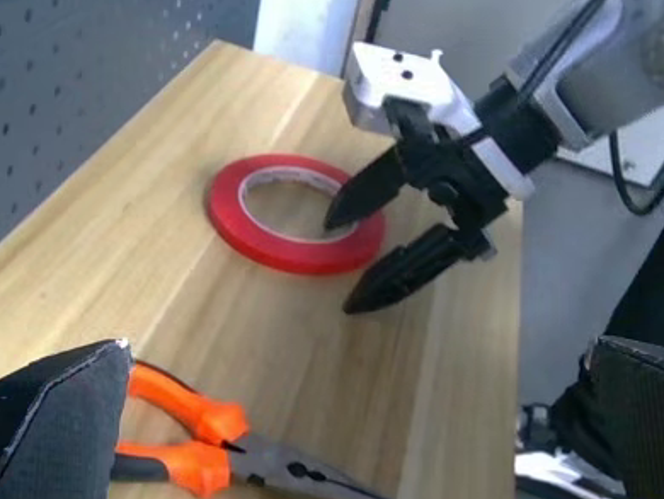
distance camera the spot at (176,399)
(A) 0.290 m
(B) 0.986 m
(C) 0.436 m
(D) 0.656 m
(A) 0.290 m
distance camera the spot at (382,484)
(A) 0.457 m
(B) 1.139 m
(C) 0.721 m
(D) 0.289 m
(D) 0.289 m
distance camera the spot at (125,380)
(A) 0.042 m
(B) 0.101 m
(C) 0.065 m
(B) 0.101 m
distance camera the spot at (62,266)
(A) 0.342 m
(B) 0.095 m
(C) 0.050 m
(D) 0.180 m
(A) 0.342 m
